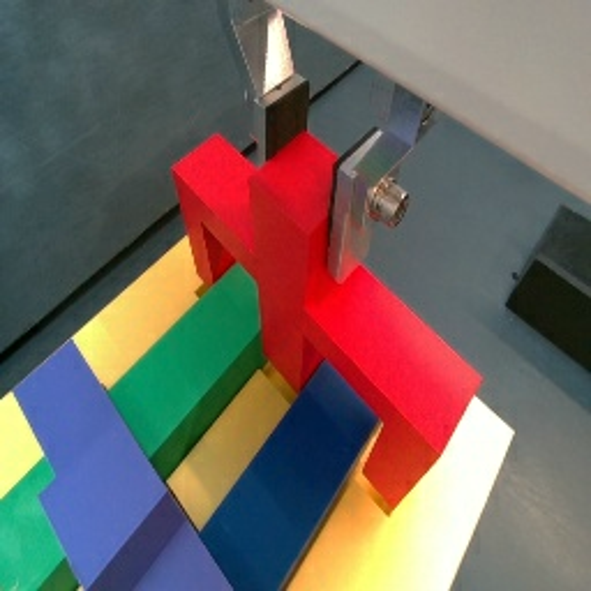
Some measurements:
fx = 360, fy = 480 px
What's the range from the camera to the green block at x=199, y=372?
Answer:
Looks like 19.1cm.
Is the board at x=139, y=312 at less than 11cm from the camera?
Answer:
no
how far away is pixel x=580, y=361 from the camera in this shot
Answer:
Approximately 29.2cm.
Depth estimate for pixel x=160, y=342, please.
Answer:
19.8cm or so.
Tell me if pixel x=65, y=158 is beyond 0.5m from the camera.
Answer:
no
